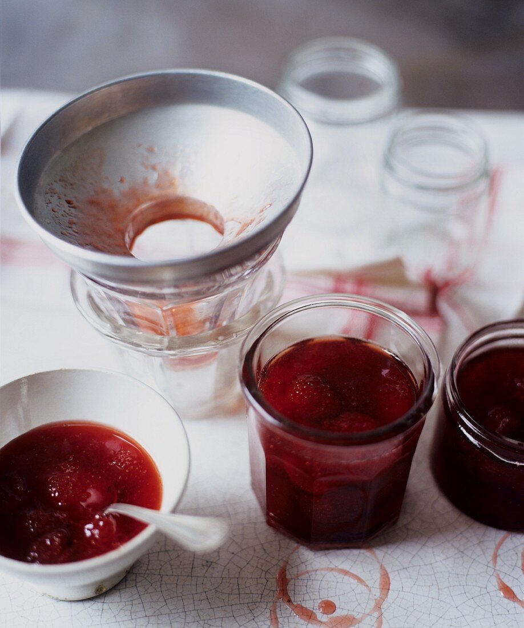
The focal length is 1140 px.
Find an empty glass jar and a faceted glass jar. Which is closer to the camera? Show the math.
Empty glass jar: pixel (343, 133), depth ≈ 73.8 cm
Faceted glass jar: pixel (323, 460), depth ≈ 48.7 cm
Compare the depths: 48.7 < 73.8
Closer: faceted glass jar
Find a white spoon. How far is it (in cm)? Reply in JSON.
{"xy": [180, 526], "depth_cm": 47.6}
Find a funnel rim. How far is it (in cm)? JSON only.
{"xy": [180, 264], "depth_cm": 47.3}
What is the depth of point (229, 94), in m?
0.557
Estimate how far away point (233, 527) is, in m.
0.540
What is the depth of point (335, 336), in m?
0.549
